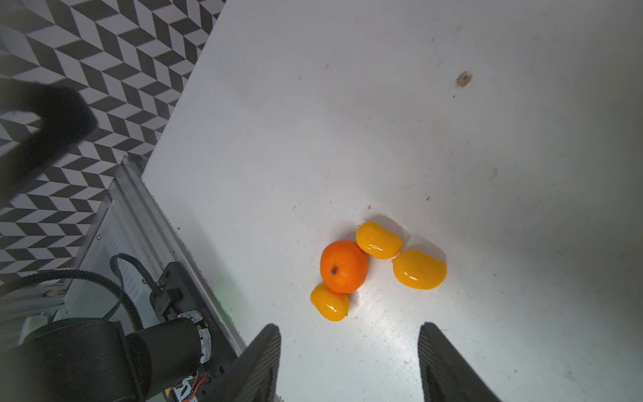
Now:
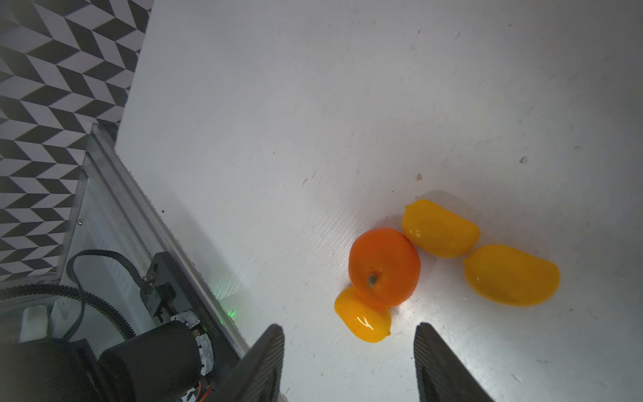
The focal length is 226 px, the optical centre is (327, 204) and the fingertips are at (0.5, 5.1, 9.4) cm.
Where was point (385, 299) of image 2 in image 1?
[343, 289]
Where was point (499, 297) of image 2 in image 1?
[413, 284]
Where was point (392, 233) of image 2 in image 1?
[350, 244]
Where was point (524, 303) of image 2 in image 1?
[428, 287]
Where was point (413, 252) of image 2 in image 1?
[363, 256]
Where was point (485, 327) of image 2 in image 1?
[410, 308]
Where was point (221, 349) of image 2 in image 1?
[218, 342]
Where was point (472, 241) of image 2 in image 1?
[398, 249]
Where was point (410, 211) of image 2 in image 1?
[361, 229]
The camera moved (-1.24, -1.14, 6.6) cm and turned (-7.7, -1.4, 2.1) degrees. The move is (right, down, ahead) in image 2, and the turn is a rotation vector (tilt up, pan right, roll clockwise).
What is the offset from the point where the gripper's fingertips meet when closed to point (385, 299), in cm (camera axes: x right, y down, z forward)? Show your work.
Same point in image 1: (343, 289)
Lens distortion: small
Without the rotation = (343, 289) rotated by (7.7, 1.4, -2.1) degrees = (350, 255)
Disparity in y = 255 - 299 = -44 px
Pixels from centre = 255 - 204 = 51 px
Depth = (focal length * move down - pixels from centre * move ahead) / disparity = (226 * (-1.14) - 51 * 6.6) / (-44) = (-257.64 - 336.6) / (-44) = -594.24 / (-44) = 13.5 cm
Right of the camera ≈ 3.5 cm
Down from the camera ≈ 5.3 cm
Offset = (right, down, depth) - fingertips = (3.5, 5.3, 13.5) - (0.5, 5.1, 9.4) = (3.0, 0.2, 4.1) cm
Between the fingers? no
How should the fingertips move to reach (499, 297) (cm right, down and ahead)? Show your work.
Same point in image 1: (413, 284)
Lens distortion: small
Without the rotation = (413, 284) rotated by (7.7, 1.4, -2.1) degrees = (418, 249)
Disparity in x = 418 - 499 = -81 px
Pixels from centre = 418 - 327 = 91 px
Depth = (focal length * move right - pixels from centre * move ahead) / disparity = (226 * (-1.24) - 91 * 6.6) / (-81) = (-280.24 - 600.6) / (-81) = -880.84 / (-81) = 10.9 cm
Right of the camera ≈ 8.3 cm
Down from the camera ≈ 4.2 cm
Offset = (right, down, depth) - fingertips = (8.3, 4.2, 10.9) - (0.5, 5.1, 9.4) = (7.8, -0.9, 1.5) cm
Between the fingers? no
